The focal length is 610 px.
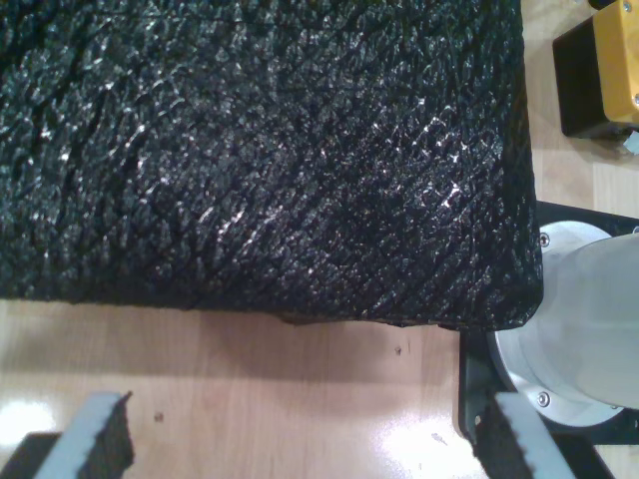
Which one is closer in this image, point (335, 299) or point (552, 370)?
point (335, 299)

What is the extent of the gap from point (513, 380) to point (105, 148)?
256 millimetres

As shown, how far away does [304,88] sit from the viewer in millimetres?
227

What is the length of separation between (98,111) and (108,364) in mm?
132

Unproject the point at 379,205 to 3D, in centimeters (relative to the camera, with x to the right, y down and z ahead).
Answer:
(2.3, -1.5, 23.2)

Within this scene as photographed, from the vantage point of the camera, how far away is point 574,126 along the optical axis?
38.9 centimetres

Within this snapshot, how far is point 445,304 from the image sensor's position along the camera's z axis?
0.241 meters

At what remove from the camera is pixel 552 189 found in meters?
0.389

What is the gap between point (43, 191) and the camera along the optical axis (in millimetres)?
192

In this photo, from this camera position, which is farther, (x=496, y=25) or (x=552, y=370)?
(x=552, y=370)

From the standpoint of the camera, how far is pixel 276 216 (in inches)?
8.49

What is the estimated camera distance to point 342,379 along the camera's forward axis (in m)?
0.324

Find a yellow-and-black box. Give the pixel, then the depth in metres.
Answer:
(599, 60), 0.365 metres

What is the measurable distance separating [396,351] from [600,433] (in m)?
0.146

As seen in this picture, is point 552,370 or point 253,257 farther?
point 552,370

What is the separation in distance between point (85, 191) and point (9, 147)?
2.6 cm

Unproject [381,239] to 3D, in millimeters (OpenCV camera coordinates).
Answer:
(23, -2, 231)

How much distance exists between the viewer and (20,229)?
0.623ft
